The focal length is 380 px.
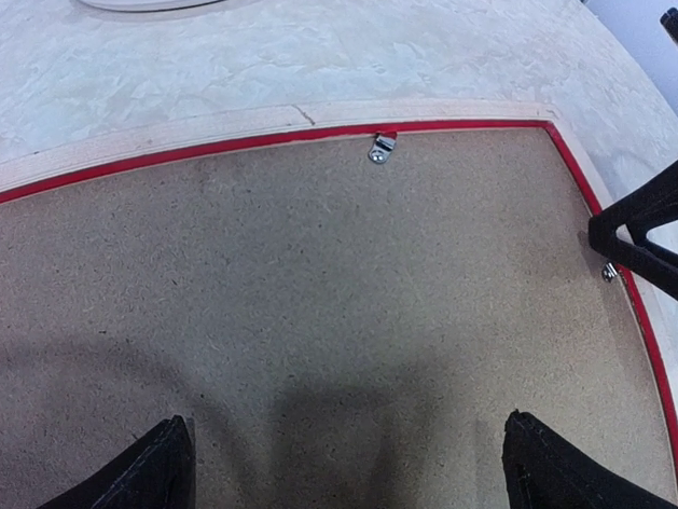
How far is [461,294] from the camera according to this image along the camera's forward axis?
0.138 metres

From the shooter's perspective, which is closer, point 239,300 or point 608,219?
point 239,300

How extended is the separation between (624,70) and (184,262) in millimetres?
478

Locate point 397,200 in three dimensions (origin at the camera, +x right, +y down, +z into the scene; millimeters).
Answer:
(23, -21, 148)

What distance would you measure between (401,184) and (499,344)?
7.4 centimetres

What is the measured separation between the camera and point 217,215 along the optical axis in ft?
0.424

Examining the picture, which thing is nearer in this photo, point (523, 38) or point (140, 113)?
point (140, 113)

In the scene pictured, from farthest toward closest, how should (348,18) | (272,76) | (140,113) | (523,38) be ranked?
(523,38) > (348,18) > (272,76) > (140,113)

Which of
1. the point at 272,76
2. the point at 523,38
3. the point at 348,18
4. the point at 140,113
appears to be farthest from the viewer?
the point at 523,38

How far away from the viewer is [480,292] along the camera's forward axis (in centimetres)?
14.0

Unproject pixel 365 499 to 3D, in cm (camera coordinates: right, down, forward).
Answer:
(0.8, 7.7, 10.2)

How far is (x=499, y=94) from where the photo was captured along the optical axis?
0.217 metres

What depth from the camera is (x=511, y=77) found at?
0.755 ft

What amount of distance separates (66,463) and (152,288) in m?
0.066

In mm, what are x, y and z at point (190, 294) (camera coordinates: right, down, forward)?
(-48, 13, 116)

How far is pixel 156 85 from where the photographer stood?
16.2 centimetres

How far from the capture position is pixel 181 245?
12.2 cm

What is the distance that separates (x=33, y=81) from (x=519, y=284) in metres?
0.269

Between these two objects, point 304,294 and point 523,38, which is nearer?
point 304,294

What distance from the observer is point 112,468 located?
6.4 cm

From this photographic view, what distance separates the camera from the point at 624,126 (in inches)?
9.94

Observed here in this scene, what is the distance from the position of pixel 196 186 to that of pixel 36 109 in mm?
116

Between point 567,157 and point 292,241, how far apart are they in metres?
0.161
